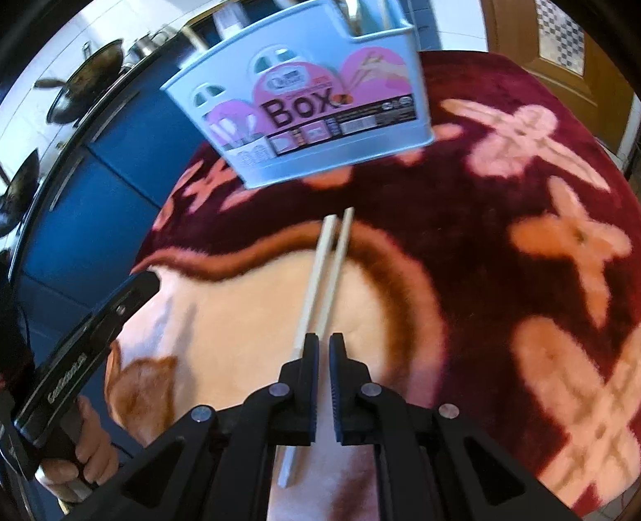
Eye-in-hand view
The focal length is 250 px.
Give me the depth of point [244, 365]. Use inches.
5.7 in
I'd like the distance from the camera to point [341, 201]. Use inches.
7.1 in
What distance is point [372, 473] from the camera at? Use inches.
3.6 in
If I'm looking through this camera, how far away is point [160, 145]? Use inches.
19.4 in
